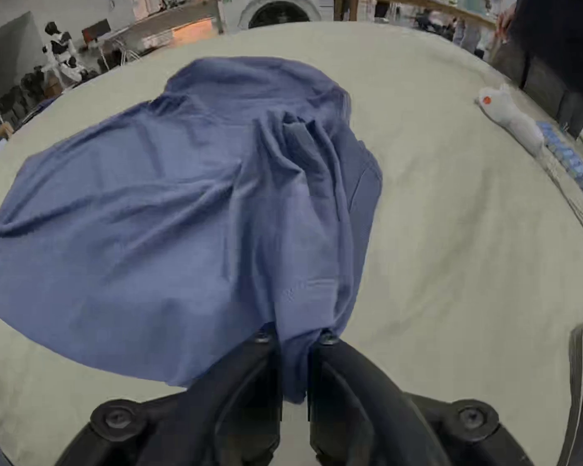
From the viewpoint of this photo, point (477,121) is 8.6 inches away.
From the viewpoint of this photo, point (248,185) is 5.8 inches away.
From the viewpoint of this photo, point (481,294) is 4.6 inches away.
From the viewpoint of this photo, point (208,67) is 9.1 inches away.
From the viewpoint of this photo, point (452,301) is 4.7 inches away.
